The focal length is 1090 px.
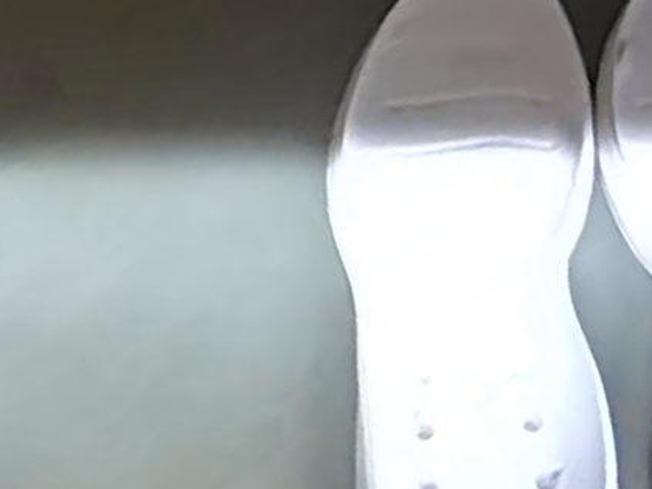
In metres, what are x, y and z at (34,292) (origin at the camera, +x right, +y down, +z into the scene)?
(-0.112, 0.019, 0.431)

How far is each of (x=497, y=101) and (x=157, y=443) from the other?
0.192 meters

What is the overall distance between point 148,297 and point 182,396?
0.145ft

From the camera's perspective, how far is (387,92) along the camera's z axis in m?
0.451

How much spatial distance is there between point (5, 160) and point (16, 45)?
6.2 centimetres

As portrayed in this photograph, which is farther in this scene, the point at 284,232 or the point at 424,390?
the point at 284,232

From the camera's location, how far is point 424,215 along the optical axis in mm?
428

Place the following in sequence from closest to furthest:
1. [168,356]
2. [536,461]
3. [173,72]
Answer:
1. [536,461]
2. [168,356]
3. [173,72]

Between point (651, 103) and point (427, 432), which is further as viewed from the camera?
point (651, 103)

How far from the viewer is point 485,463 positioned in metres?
0.373

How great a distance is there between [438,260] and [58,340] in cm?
14.8

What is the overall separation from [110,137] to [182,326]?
0.093m

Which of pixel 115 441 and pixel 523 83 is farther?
pixel 523 83

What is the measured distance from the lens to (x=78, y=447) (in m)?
0.403

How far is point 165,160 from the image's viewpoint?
0.457 m

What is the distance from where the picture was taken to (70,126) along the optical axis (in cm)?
47.2

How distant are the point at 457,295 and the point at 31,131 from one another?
0.638ft

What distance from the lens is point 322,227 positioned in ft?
1.416

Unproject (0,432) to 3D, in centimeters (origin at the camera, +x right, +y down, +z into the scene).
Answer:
(-11.9, 6.9, 40.5)

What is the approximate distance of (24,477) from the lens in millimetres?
398

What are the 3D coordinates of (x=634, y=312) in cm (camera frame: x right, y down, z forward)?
(11.7, 2.6, 40.5)

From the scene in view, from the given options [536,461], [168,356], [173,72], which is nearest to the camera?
[536,461]

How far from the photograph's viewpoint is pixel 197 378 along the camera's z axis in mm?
413
